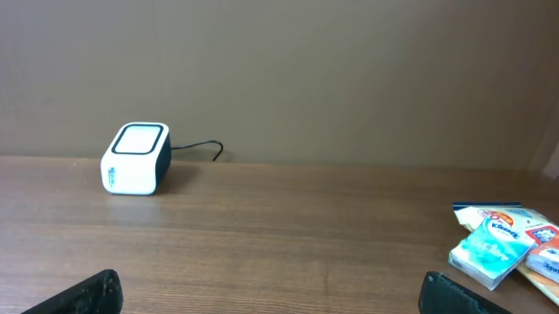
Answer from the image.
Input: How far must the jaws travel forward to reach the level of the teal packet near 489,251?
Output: Approximately 21.0 cm
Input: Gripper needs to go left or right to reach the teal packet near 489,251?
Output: Right
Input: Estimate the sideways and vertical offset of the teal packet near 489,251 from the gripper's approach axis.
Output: 24.7 cm to the right and 15.6 cm down
